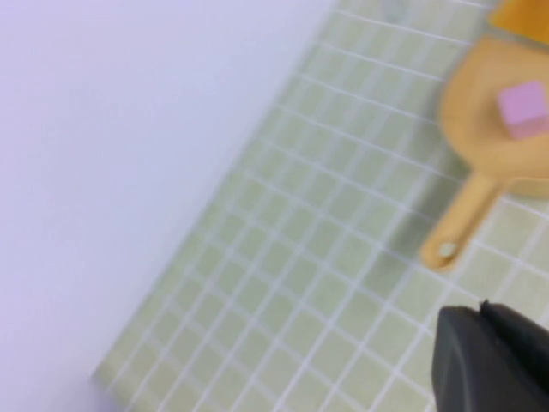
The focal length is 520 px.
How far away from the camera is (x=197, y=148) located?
1.944ft

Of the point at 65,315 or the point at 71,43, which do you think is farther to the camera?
the point at 65,315

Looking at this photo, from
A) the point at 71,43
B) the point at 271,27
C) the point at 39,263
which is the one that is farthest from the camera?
the point at 271,27

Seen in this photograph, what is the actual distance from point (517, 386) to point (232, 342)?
1.677 ft

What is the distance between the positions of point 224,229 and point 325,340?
0.618 feet

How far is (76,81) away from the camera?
454 mm

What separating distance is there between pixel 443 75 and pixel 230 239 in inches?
11.74

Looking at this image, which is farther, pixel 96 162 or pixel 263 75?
pixel 263 75

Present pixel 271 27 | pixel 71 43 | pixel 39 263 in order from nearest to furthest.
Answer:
pixel 71 43 → pixel 39 263 → pixel 271 27

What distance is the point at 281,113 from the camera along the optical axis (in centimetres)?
64.3

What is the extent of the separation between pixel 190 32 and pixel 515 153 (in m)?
0.334

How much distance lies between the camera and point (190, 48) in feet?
1.729

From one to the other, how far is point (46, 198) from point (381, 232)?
32.4cm

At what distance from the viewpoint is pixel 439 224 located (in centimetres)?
49.0

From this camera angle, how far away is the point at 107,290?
58.8 centimetres

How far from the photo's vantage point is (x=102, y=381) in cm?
63.9

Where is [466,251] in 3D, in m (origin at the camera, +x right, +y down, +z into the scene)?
(0.181, 0.036, 0.484)

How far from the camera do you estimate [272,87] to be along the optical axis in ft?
2.102

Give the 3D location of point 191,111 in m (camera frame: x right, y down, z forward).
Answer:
(-0.087, -0.111, 0.563)

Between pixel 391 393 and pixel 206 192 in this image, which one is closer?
pixel 391 393

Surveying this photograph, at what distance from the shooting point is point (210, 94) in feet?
1.883

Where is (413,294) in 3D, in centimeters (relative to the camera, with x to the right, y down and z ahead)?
(13.5, 7.8, 49.3)

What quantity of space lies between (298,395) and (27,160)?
334 mm
